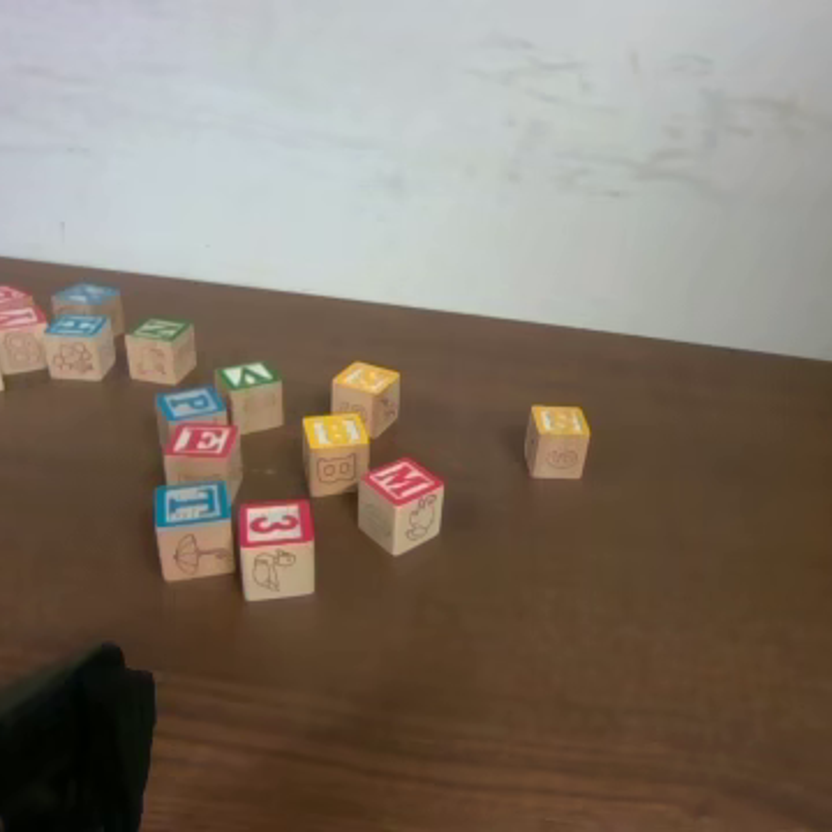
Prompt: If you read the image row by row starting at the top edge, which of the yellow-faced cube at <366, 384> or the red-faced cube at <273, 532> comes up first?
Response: the yellow-faced cube

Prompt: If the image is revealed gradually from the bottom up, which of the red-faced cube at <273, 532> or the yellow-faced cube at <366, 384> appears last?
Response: the yellow-faced cube

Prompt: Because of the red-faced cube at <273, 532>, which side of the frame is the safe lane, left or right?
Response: right

